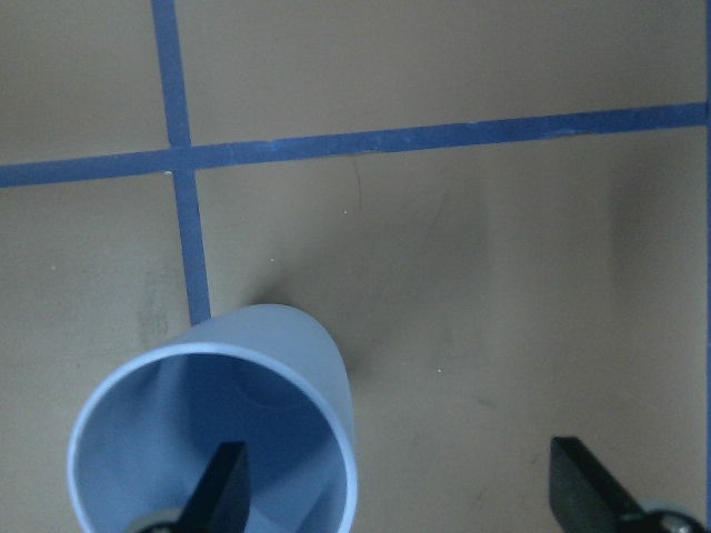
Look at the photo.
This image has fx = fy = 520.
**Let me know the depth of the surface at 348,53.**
The camera is 22.0 cm from the surface at 348,53.

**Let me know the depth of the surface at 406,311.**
The camera is 23.5 cm from the surface at 406,311.

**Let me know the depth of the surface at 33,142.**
The camera is 23.0 cm from the surface at 33,142.

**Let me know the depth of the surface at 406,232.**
The camera is 23.1 cm from the surface at 406,232.

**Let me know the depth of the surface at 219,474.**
The camera is 12.6 cm from the surface at 219,474.

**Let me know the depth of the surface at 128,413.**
The camera is 16.3 cm from the surface at 128,413.

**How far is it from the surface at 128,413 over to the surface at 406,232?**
That's roughly 13.1 cm.

